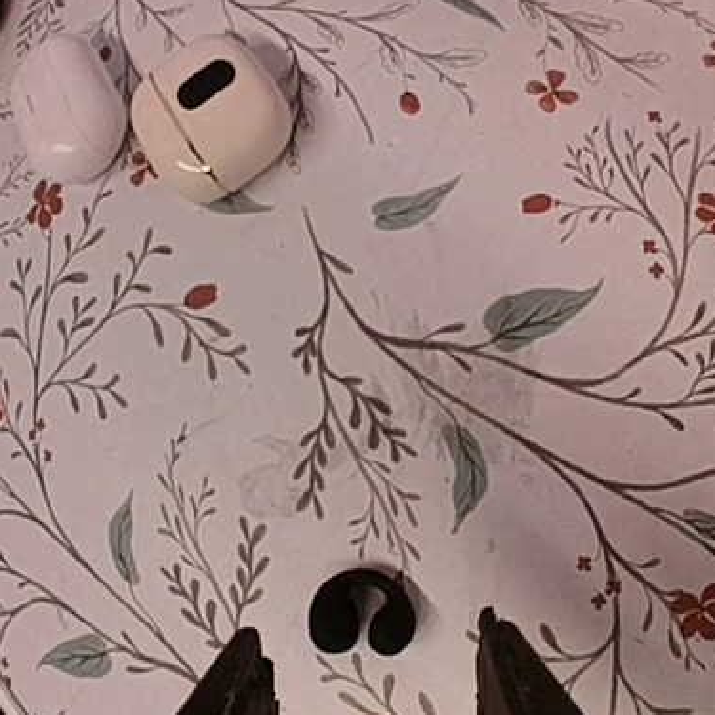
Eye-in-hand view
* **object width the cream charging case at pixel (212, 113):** 4cm.
